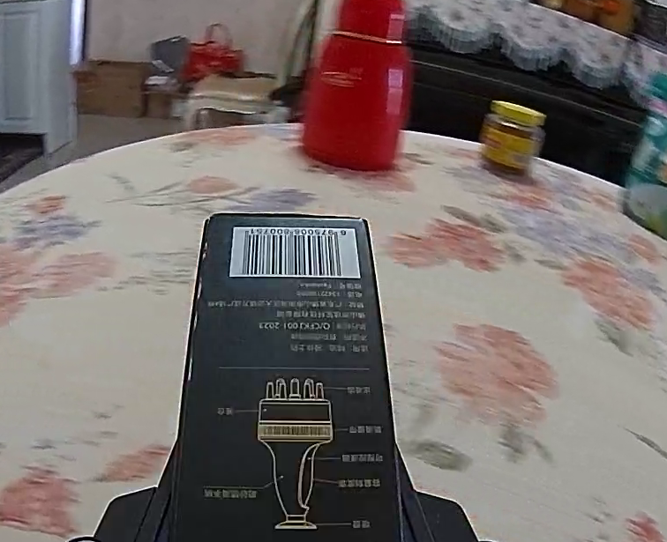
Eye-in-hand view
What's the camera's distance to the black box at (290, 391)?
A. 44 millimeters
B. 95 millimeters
B. 95 millimeters

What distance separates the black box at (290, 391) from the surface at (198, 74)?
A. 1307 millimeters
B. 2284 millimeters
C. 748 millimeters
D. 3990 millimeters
D. 3990 millimeters

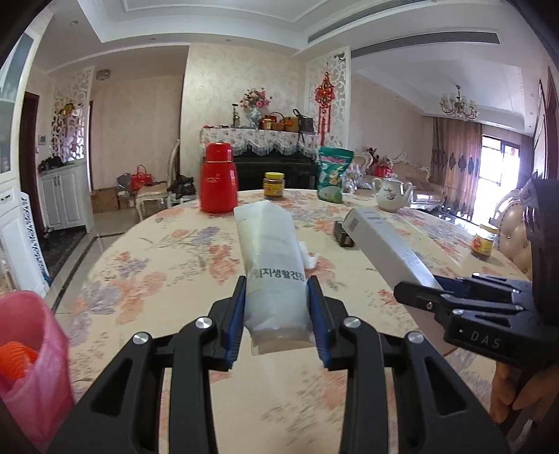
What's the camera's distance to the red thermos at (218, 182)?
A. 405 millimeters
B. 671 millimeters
B. 671 millimeters

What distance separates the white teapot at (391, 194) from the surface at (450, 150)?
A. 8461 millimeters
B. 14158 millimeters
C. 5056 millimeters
C. 5056 millimeters

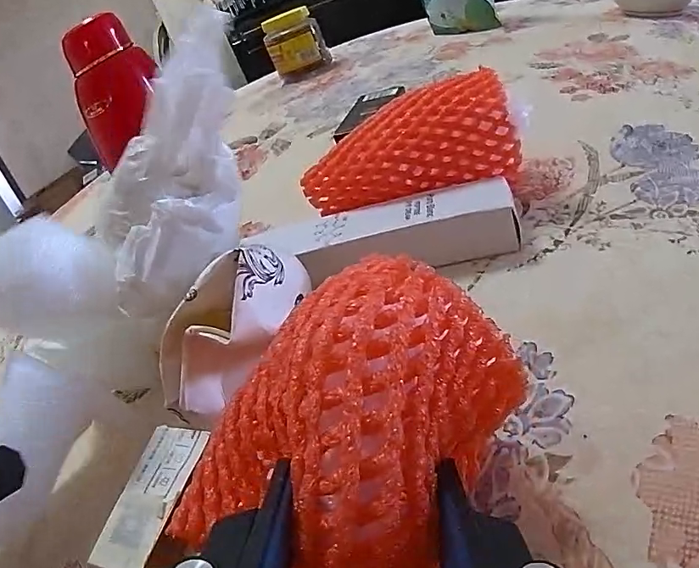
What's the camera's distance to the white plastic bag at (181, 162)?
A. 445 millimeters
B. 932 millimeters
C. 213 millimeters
C. 213 millimeters

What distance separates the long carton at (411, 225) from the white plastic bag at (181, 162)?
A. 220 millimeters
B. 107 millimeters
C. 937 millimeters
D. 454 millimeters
B. 107 millimeters

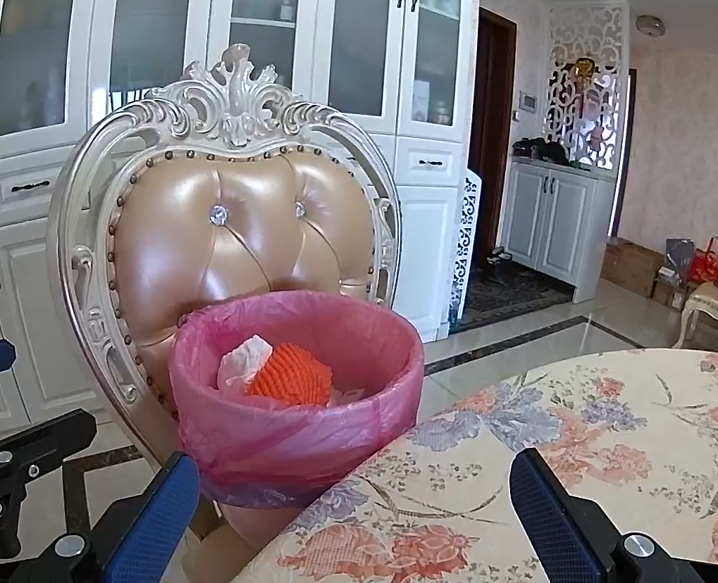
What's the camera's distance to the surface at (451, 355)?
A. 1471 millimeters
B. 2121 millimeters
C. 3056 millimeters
B. 2121 millimeters

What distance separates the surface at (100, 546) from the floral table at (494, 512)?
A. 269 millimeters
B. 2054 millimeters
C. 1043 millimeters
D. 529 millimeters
A. 269 millimeters

